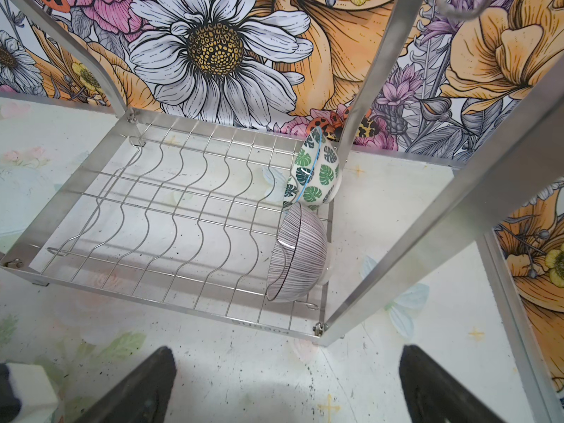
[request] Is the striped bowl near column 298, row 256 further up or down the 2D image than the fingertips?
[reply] up
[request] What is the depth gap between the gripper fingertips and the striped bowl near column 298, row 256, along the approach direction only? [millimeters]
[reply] roughly 127 mm
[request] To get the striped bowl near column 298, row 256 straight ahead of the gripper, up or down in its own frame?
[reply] down
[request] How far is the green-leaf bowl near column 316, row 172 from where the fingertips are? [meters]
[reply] roughly 0.224 m
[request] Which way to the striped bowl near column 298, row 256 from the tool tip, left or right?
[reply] right
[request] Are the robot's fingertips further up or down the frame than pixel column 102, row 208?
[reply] down
